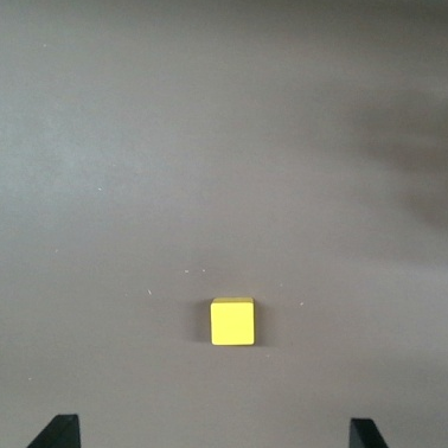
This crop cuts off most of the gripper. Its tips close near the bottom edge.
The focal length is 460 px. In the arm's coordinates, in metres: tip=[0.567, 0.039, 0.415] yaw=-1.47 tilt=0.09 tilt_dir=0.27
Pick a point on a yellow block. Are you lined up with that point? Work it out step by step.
Yellow block: at (231, 314)
Where the gripper would land: (242, 305)
Error right in the picture ≈ -0.013 m
Error up in the picture ≈ -0.011 m
Picture right, in the arm's axes = (cos(yaw), sin(yaw)) = (cos(-1.47), sin(-1.47)) = (0.101, -0.995)
Picture up, in the arm's axes = (-sin(yaw), cos(yaw)) = (0.995, 0.101)
Move = error right * picture right + error up * picture up = -0.013 * (0.101, -0.995) + (-0.011) * (0.995, 0.101) = (-0.012, 0.012) m
Target = tip + move = (0.567, 0.039) + (-0.012, 0.012) = (0.555, 0.051) m
Length of the move = sqrt((-0.012)^2 + 0.012^2) = 0.017 m
Lined up (within 0.02 m)? 0.017 < 0.02, so yes
